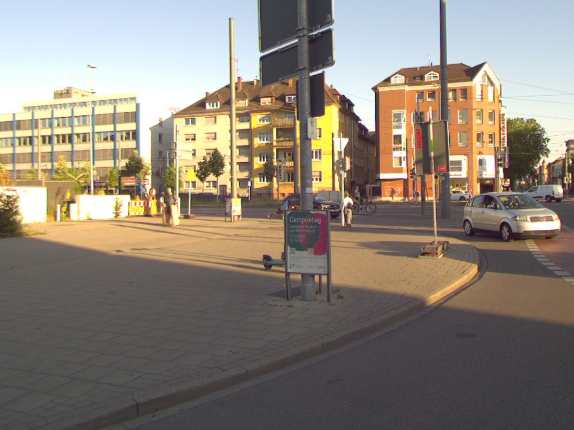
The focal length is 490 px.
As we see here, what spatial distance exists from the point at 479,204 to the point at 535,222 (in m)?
2.44

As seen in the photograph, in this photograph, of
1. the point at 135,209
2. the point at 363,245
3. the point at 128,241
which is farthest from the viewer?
the point at 135,209

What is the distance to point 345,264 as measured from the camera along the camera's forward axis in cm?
999

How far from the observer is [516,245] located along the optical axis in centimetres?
1361

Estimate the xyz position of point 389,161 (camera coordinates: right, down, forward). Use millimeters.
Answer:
(15613, -7912, 72694)

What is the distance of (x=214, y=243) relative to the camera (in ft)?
50.6

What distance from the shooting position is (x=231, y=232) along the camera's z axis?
19863mm

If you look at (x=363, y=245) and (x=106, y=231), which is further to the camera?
(x=106, y=231)

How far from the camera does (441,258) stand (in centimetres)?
1062

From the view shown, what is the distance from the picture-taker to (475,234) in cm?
1712

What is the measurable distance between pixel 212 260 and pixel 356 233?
7821mm

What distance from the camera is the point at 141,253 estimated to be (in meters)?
12.8

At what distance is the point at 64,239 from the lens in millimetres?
16999

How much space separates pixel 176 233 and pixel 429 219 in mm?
12677

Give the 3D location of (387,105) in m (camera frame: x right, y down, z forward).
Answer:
(15.28, -16.02, 72.34)

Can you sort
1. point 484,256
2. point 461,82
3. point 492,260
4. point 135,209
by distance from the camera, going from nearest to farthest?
point 492,260 < point 484,256 < point 135,209 < point 461,82

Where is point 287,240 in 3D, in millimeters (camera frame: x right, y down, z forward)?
(13, 342, 6972)

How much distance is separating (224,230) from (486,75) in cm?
6250

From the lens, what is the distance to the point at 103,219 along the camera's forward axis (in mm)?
26507

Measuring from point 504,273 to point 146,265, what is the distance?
7341 mm

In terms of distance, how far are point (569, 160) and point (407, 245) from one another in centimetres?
6988

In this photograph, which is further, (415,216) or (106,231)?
(415,216)

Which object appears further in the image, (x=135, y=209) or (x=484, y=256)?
(x=135, y=209)
